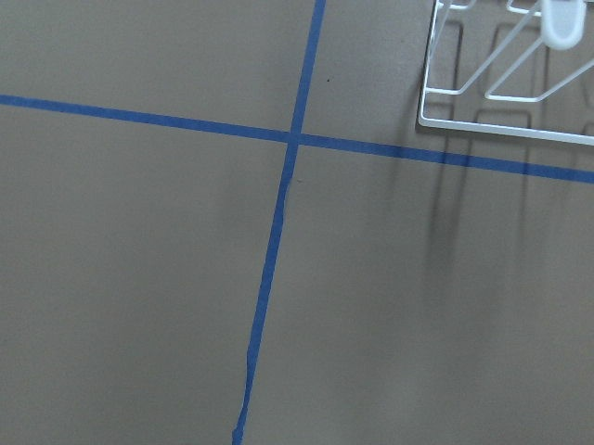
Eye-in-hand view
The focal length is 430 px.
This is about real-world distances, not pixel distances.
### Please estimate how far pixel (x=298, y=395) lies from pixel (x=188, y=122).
25.9 cm

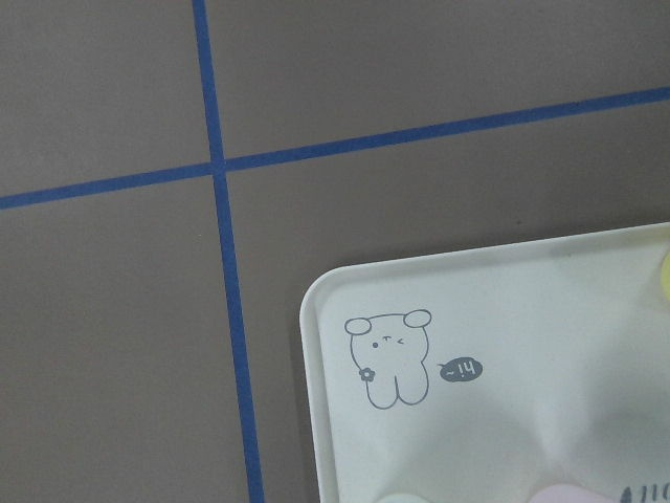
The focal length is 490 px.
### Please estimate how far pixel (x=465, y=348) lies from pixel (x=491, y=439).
6.2 cm

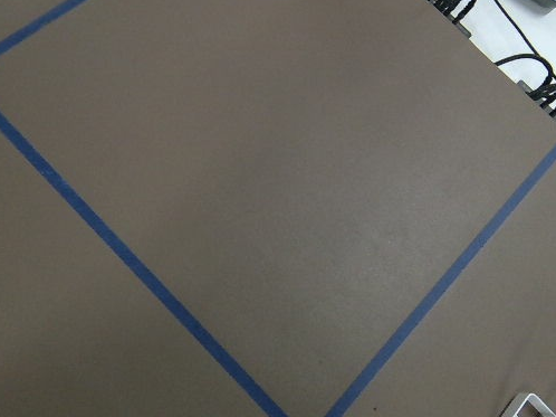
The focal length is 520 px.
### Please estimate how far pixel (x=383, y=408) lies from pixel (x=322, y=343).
6.7 cm

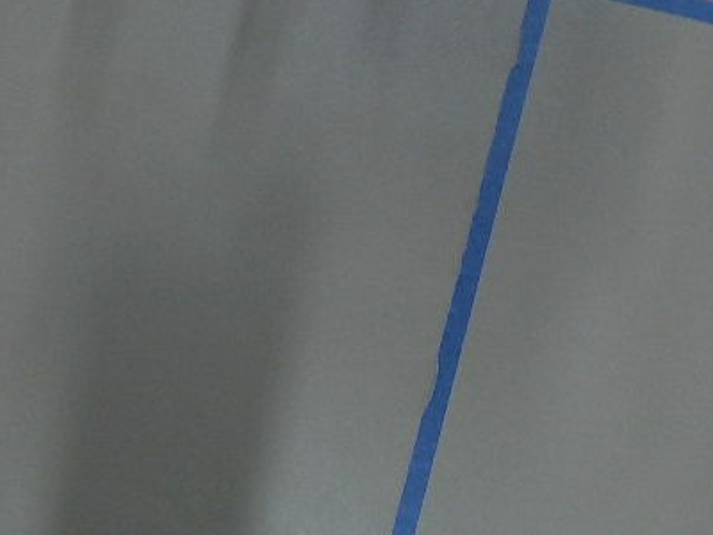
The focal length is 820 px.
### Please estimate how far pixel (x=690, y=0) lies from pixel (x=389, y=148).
14.9 cm

